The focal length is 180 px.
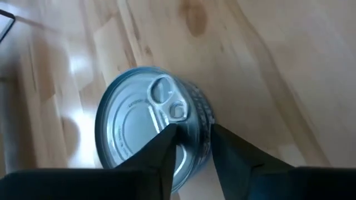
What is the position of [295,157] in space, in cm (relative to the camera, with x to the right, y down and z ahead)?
(6.3, 3.0, 9.7)

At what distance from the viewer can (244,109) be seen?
109mm

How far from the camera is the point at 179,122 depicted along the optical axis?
0.10 m

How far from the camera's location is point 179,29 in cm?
13.1

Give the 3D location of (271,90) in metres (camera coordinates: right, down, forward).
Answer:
(0.053, -0.007, 0.102)

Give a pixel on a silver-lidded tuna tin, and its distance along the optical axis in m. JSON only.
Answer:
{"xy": [150, 125], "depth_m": 0.115}

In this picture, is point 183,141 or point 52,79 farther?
point 52,79

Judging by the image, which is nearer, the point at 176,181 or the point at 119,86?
the point at 176,181

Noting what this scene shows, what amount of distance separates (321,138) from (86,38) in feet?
0.67

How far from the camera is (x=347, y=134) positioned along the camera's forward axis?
8.7 centimetres

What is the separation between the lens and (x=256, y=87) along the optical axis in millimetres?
106

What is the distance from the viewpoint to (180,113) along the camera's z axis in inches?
4.13

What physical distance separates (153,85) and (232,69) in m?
0.05

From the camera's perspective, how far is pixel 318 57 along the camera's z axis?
0.09 m

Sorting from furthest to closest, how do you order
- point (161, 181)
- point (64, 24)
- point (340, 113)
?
1. point (64, 24)
2. point (340, 113)
3. point (161, 181)

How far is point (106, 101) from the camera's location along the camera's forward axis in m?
0.13

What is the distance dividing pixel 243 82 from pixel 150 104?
5.9cm

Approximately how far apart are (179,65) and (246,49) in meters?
0.05
